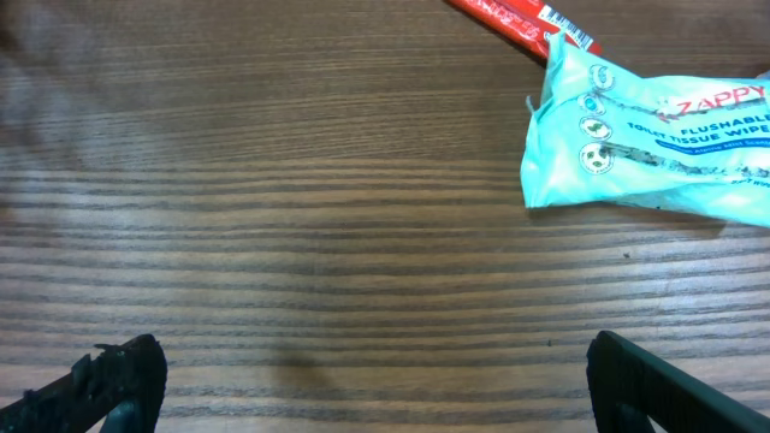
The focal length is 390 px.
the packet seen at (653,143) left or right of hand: right
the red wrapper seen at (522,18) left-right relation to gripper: right
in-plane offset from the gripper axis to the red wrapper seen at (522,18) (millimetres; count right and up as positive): (72, 76)
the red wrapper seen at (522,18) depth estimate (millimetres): 205
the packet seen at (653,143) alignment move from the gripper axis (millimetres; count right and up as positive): (118, 26)
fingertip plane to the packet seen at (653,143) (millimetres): 97
